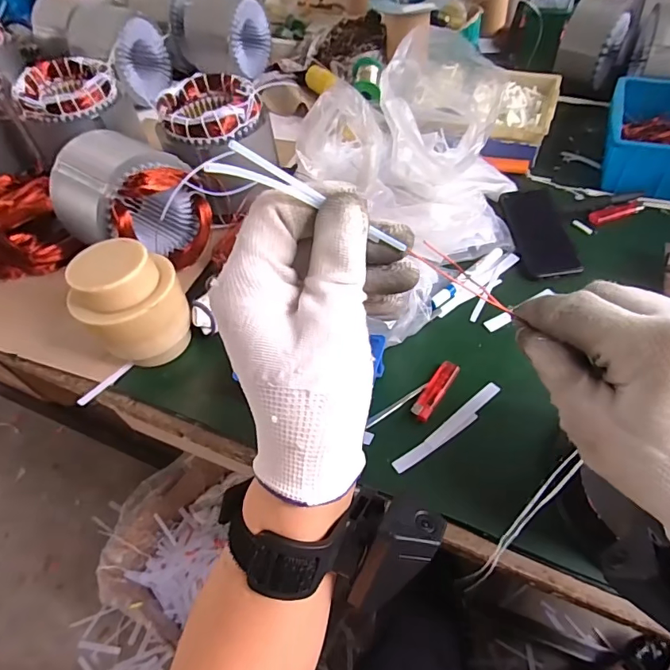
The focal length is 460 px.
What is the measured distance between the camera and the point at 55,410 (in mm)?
1560

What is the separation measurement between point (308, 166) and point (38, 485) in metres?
1.28

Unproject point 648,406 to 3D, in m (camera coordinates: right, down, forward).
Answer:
(0.117, 0.027, 0.162)

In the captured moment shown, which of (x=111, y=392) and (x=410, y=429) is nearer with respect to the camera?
(x=410, y=429)

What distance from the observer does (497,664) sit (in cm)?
96.5

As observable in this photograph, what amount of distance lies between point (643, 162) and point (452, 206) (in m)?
0.32

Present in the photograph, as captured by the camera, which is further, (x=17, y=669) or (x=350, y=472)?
(x=17, y=669)

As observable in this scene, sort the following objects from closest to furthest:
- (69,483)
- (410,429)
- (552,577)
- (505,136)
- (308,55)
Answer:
1. (552,577)
2. (410,429)
3. (505,136)
4. (308,55)
5. (69,483)

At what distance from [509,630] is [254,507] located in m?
1.11

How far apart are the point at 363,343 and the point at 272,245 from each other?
5.0cm

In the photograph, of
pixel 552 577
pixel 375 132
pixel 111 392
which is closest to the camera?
pixel 552 577

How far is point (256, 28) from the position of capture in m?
1.10

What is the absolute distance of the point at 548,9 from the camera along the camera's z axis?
91.9 centimetres

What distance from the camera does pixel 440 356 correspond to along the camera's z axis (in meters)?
0.60

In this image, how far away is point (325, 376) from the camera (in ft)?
0.57

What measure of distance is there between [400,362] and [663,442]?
0.46m

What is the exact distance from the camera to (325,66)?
1064 mm

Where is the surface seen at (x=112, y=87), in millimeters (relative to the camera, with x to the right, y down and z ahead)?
(-340, -376, 799)

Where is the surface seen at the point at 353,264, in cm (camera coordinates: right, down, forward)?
(0.8, -2.6, 18.1)

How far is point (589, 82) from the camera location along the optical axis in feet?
2.90

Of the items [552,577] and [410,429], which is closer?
[552,577]

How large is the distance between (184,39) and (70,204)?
23.67 inches

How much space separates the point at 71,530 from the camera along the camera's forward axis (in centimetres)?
132.0
